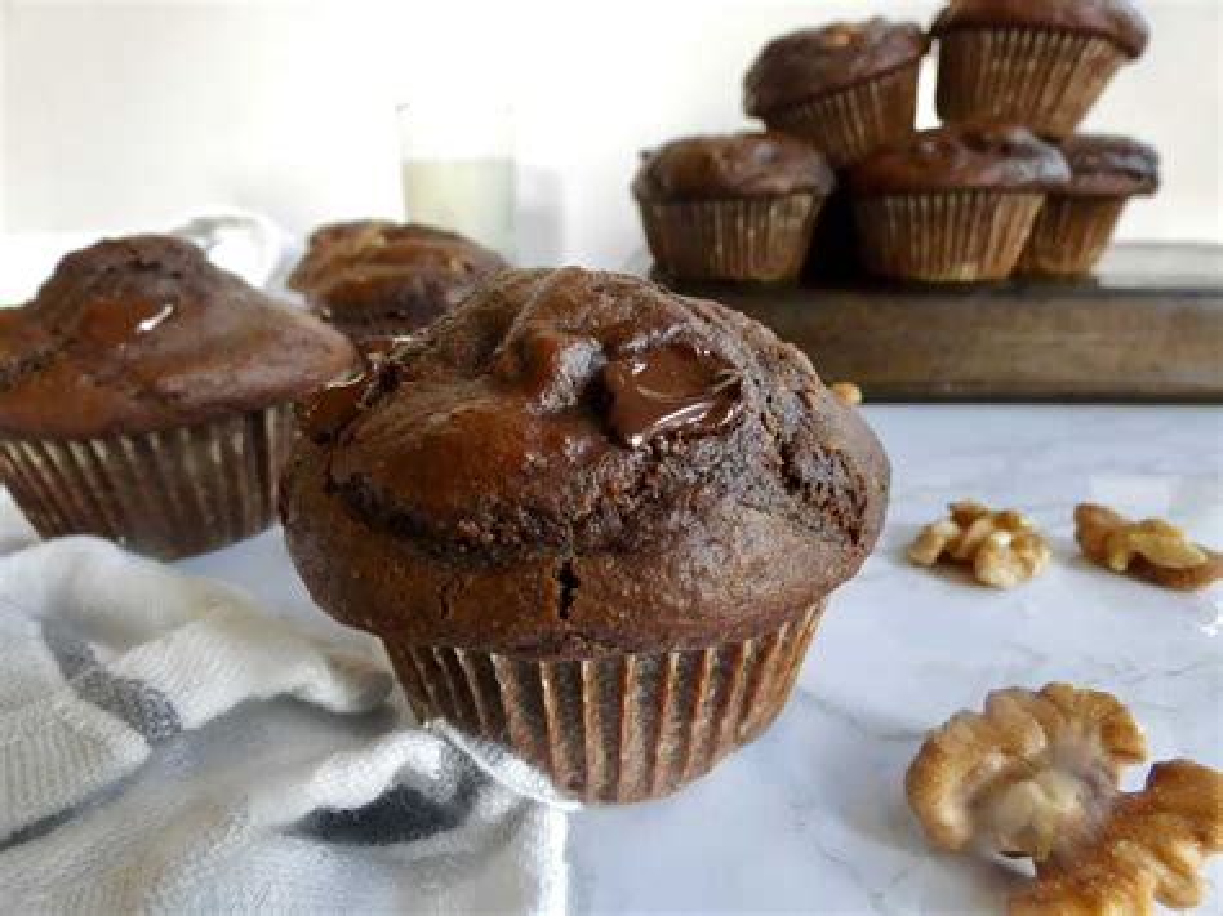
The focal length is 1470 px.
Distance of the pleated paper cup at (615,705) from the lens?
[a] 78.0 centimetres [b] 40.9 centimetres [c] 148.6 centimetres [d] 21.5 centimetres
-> [d]
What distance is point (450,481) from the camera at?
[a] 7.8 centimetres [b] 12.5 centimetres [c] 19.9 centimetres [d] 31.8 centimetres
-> [c]
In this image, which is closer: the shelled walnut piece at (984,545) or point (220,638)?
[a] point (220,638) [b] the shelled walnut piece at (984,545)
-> [a]
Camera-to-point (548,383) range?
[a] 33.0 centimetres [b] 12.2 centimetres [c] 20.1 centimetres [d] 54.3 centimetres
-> [c]
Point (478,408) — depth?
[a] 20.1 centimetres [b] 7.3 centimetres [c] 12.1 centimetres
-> [a]
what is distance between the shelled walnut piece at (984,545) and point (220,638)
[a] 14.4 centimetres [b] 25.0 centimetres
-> [a]
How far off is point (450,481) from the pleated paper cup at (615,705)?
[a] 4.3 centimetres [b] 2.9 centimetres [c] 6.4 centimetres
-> [a]
